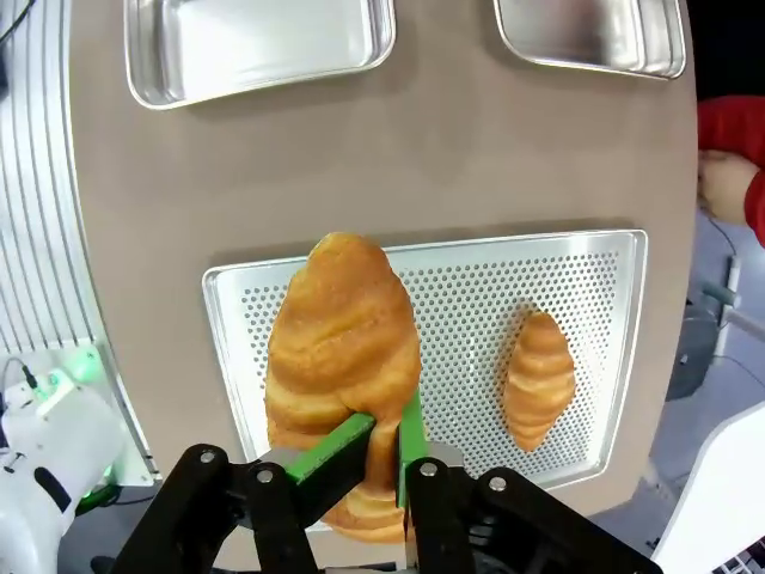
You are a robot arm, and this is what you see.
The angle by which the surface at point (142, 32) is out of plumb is 6 deg.
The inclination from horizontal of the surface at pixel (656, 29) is 75 deg.
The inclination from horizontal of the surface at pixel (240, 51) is 1 deg.
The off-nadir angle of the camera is 19 deg.
